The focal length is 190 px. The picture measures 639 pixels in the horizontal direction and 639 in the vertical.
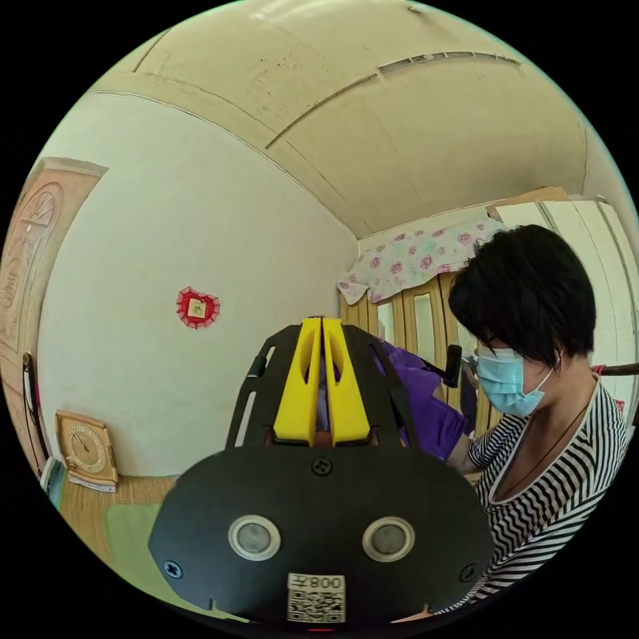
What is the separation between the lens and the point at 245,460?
0.153 ft

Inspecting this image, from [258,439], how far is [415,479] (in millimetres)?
55

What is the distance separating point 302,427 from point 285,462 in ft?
0.055

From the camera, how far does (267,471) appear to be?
0.146ft

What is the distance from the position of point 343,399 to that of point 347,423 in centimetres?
1.1

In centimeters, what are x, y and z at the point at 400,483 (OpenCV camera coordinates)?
(2.3, 4.7, 4.1)

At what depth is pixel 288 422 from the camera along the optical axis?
6.4 cm

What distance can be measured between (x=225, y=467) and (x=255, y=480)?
0.036 feet

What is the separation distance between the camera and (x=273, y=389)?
2.97 inches

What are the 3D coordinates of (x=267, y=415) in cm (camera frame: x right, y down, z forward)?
(-2.1, 3.5, 6.6)

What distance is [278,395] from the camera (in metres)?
0.073

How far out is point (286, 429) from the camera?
62 mm

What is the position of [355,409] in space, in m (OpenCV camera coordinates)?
(0.014, 0.034, 0.069)

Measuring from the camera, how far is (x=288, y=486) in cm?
4.1

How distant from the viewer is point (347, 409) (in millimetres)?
69

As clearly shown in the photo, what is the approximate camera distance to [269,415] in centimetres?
6.6

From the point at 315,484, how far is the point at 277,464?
1.3 centimetres
